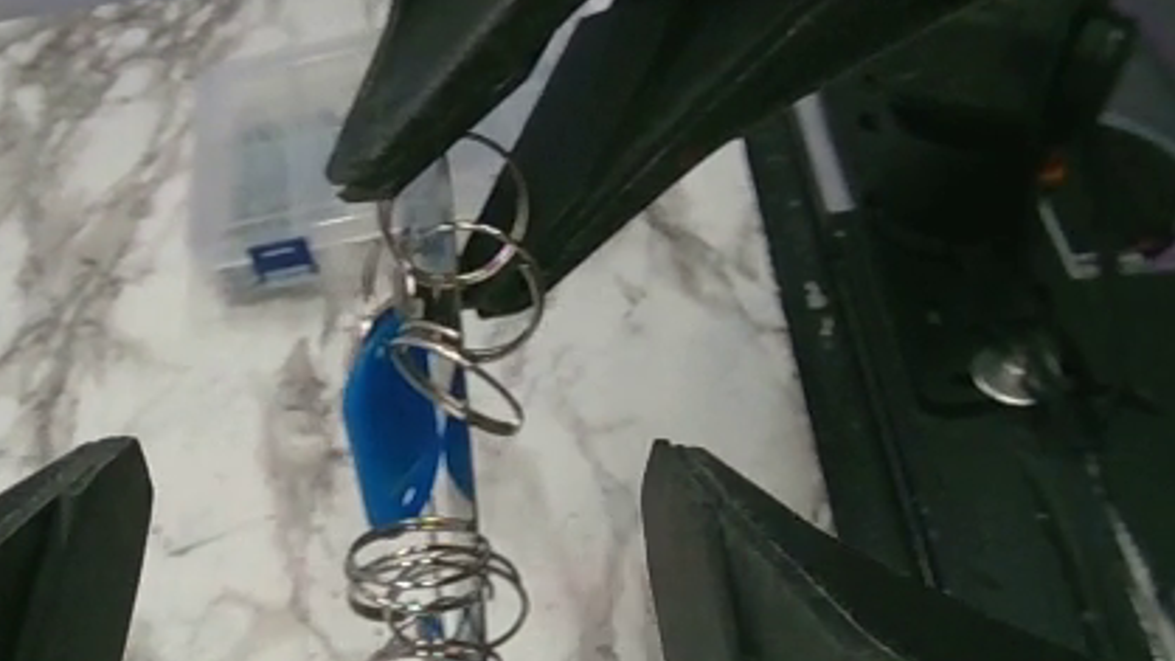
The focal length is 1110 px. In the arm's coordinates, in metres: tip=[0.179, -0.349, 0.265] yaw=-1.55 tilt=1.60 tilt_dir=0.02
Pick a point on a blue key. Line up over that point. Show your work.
Blue key: at (403, 437)
Spot straight below the gripper: (435, 572)
Offset right in the picture ~ -0.002 m
Offset up in the picture ~ 0.016 m
Picture right, in the arm's axes = (cos(yaw), sin(yaw)) = (cos(-1.55), sin(-1.55)) = (0.021, -1.000)
Picture up, in the arm's axes = (-sin(yaw), cos(yaw)) = (1.000, 0.021)
Move = offset right * picture right + offset up * picture up = -0.002 * (0.021, -1.000) + 0.016 * (1.000, 0.021) = (0.016, 0.002) m
Target = tip + move = (0.179, -0.349) + (0.016, 0.002) = (0.195, -0.347) m
Distance to move = sqrt(0.016**2 + 0.002**2) = 0.016 m
Lined up to begin with (within 0.02 m)? 0.016 < 0.02, so yes
